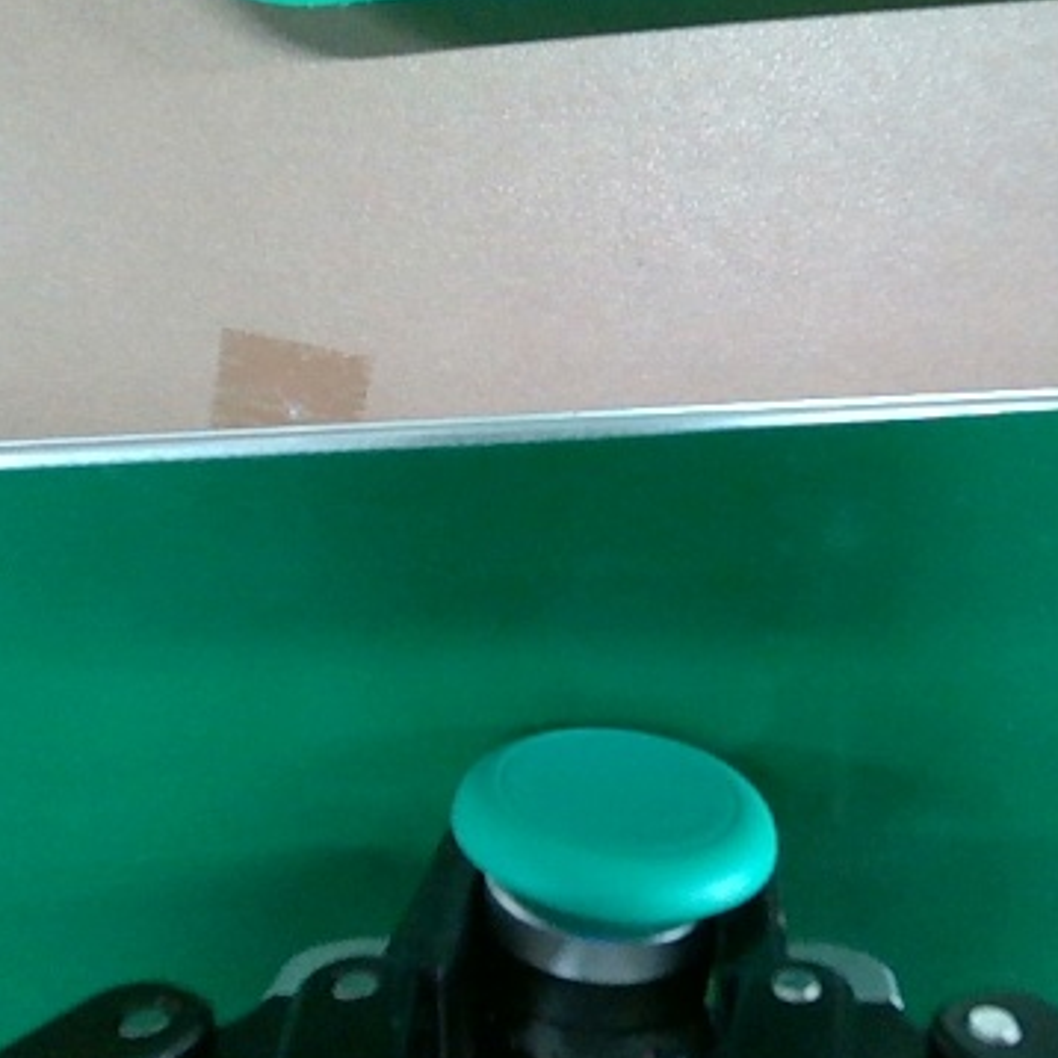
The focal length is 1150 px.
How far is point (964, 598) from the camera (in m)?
0.148
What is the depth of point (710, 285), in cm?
21.3
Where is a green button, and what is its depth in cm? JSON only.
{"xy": [625, 834], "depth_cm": 13.5}
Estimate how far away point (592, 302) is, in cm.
21.5
